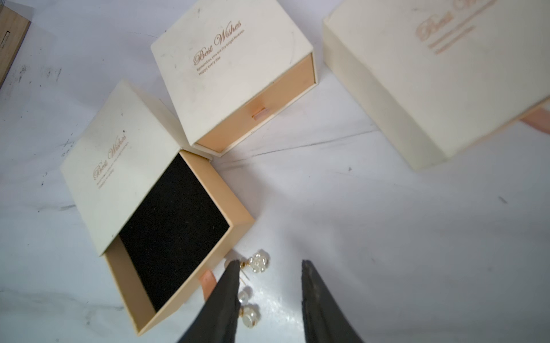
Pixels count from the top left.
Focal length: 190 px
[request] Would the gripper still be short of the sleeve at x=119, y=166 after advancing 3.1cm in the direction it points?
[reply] Yes
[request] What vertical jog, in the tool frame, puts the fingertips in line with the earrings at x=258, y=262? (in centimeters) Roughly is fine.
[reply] Move the gripper 3cm down.
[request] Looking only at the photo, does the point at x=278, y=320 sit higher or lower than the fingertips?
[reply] In the photo, the point at x=278, y=320 appears lower than the fingertips.
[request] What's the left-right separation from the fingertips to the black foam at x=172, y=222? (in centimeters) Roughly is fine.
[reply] 7cm left, more or less.
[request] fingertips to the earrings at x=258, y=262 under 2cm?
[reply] No
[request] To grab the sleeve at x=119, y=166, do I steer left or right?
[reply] The sleeve at x=119, y=166? left.
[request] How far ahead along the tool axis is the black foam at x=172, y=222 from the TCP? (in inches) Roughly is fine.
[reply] Estimated 2in.
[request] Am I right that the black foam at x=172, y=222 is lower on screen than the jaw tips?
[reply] No.
